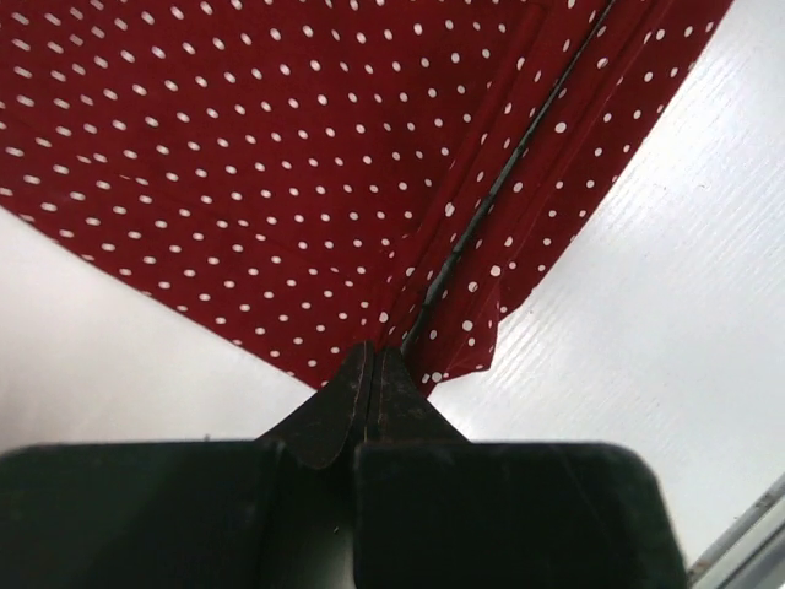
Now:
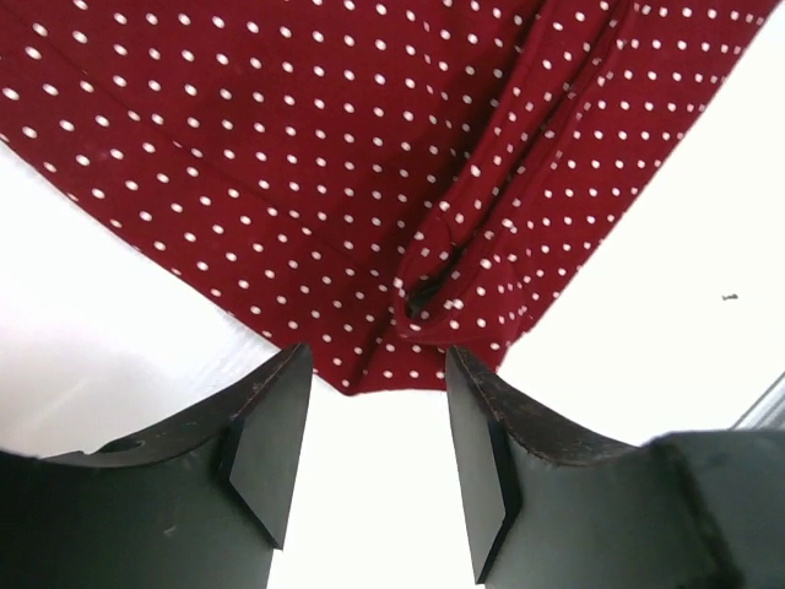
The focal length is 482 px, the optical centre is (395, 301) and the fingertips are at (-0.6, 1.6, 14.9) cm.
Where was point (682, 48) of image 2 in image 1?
out of view
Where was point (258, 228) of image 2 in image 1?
[216, 244]
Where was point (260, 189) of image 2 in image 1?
[209, 206]
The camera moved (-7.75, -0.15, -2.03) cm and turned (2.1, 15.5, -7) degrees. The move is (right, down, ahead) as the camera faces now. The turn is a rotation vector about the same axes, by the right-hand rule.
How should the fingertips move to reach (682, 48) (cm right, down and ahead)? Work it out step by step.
In image 1: out of view, so can't triangulate
Estimated depth ≈ 22.3 cm
Right of the camera ≈ 13.5 cm
Down from the camera ≈ -11.9 cm
From the fingertips = (right, down, depth) - fingertips = (13.5, -11.9, 22.3) - (-0.6, 1.6, 14.9) = (14.1, -13.5, 7.4) cm
Between the fingers? no
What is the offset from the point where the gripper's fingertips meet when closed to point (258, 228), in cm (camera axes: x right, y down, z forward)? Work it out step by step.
In image 1: (216, 244)
Lens distortion: small
Without the rotation = (216, 244) rotated by (-2.1, -15.5, 7) degrees = (57, 221)
Shift in x = 57 - 258 = -201 px
Pixels from centre = 57 - 395 = -338 px
Depth = (focal length * move right - pixels from centre * move ahead) / shift = (482 * (-7.75) - (-338) * (-2.03)) / (-201) = (-3735.5 - 686.14) / (-201) = -4421.64 / (-201) = 22.0 cm
Right of the camera = (x - centre x) * depth / focal length = (258 - 395) * 22.0 / 482 = -6.3 cm
Down from the camera = (y - centre y) * depth / focal length = (228 - 301) * 22.0 / 482 = -3.3 cm
From the fingertips = (right, down, depth) - fingertips = (-6.3, -3.3, 22.0) - (-0.6, 1.6, 14.9) = (-5.7, -4.9, 7.1) cm
Between the fingers? no
